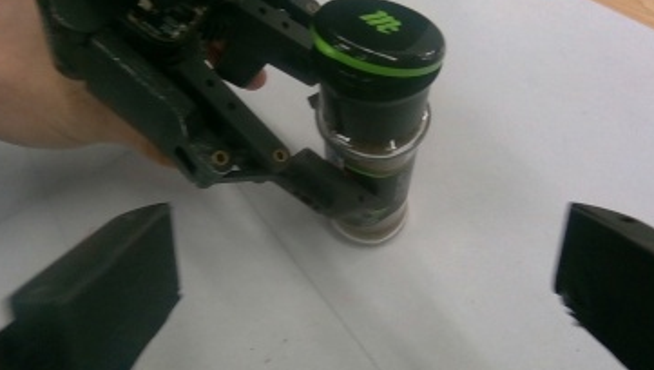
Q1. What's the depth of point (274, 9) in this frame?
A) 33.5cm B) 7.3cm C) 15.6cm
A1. C) 15.6cm

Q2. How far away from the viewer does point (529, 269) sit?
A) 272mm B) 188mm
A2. B) 188mm

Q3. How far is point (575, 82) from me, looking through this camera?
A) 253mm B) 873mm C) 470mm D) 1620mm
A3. A) 253mm

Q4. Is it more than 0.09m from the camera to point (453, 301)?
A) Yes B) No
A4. A) Yes

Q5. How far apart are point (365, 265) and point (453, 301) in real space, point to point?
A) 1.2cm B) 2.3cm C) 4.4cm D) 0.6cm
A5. C) 4.4cm

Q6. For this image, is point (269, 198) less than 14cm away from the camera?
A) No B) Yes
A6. A) No

